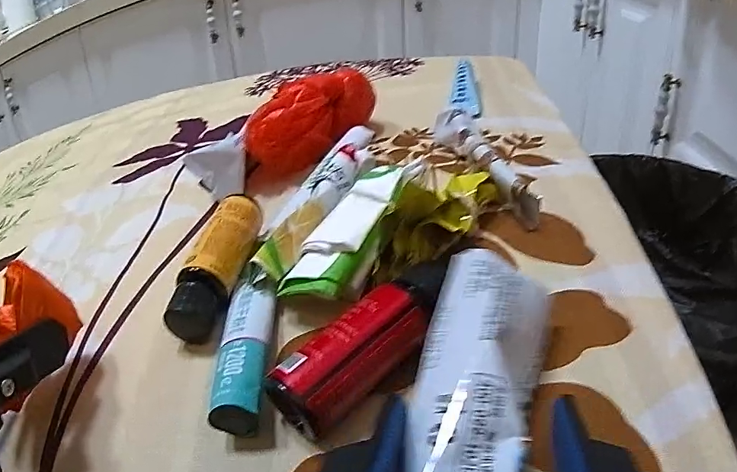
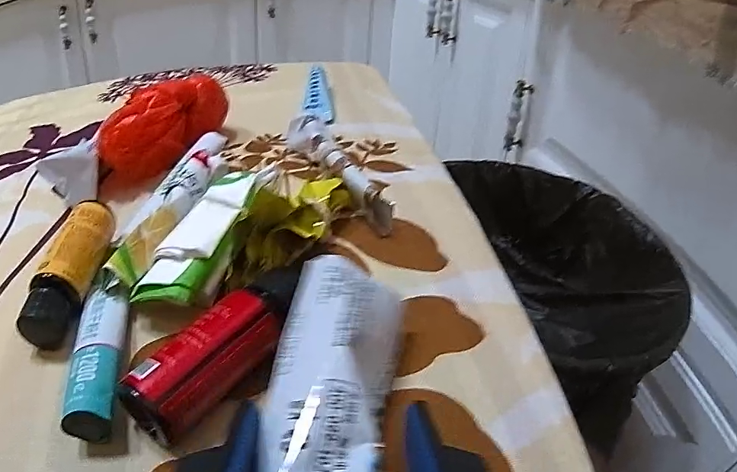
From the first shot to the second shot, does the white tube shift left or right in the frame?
left
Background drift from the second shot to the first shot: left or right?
right
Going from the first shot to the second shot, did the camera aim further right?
yes
